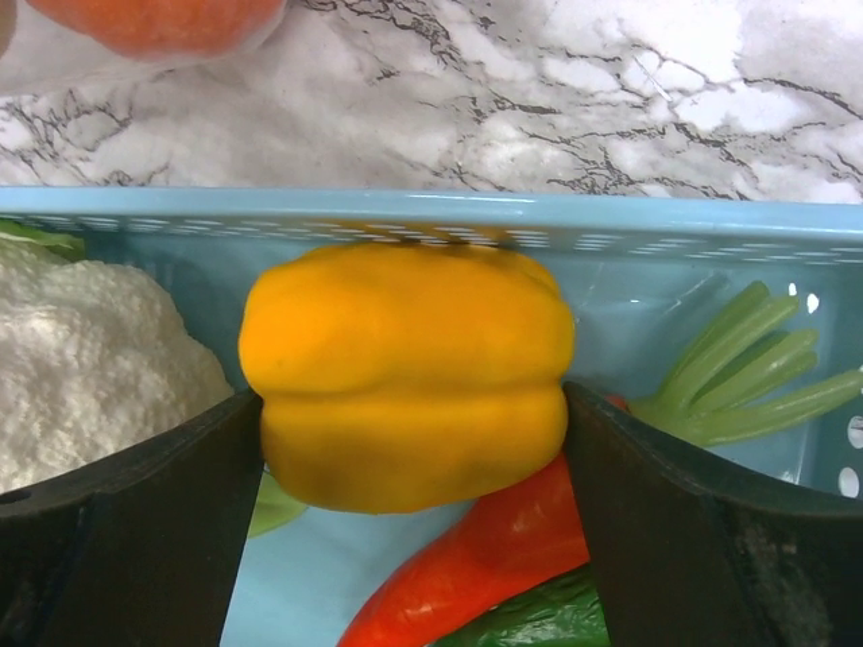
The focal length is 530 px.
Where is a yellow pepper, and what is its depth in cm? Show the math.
Location: (406, 364)
Endpoints: (247, 378), (560, 378)
Span in pixels = 560 − 247 = 313 px
Physical span ≈ 7.4 cm
Distance from the camera = focal length × physical span ÷ span in pixels = 530 × 7.4 ÷ 313 = 12.5 cm
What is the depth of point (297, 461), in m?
0.12
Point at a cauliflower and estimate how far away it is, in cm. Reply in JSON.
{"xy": [103, 371], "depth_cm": 13.0}
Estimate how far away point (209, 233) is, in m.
0.17
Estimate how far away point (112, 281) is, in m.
0.15
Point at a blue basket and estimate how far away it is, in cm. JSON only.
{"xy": [645, 268], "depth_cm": 16.5}
